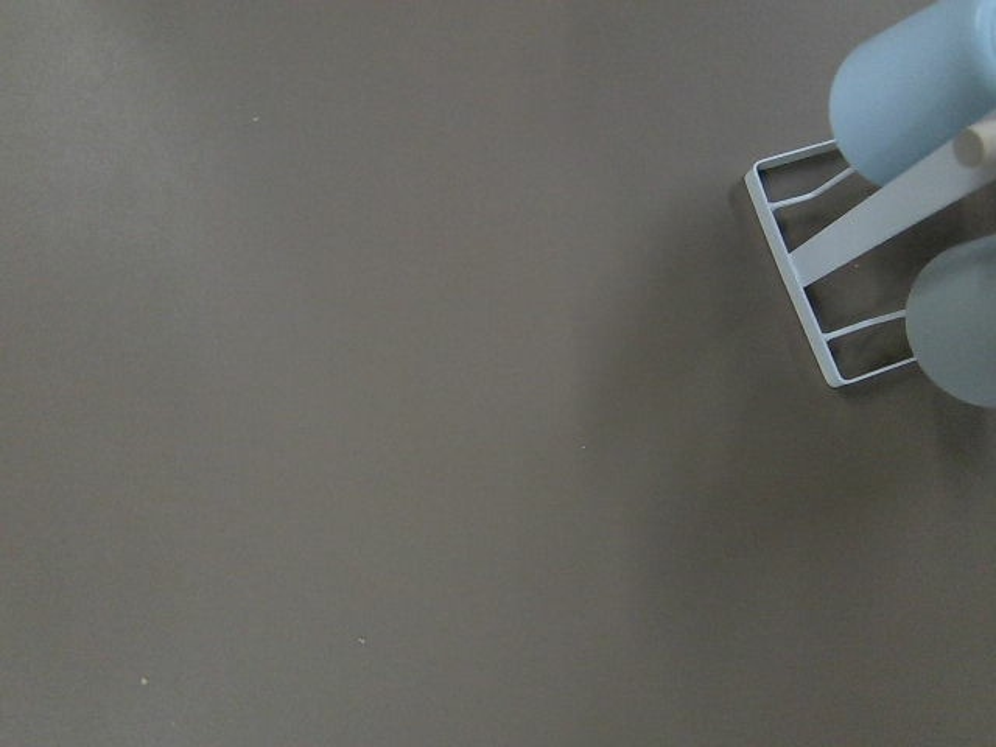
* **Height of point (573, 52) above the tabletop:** 0.0 in.
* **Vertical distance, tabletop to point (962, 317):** 3.9 in.
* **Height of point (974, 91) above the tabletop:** 5.0 in.
